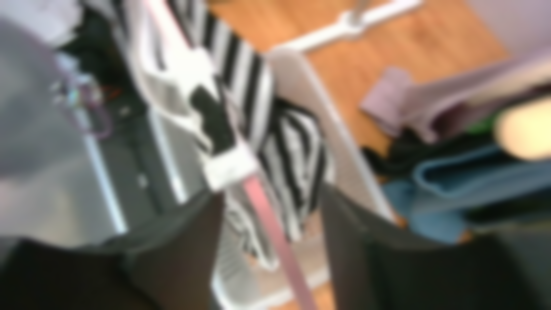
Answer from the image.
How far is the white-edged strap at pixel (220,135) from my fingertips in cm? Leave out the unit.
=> 3.8
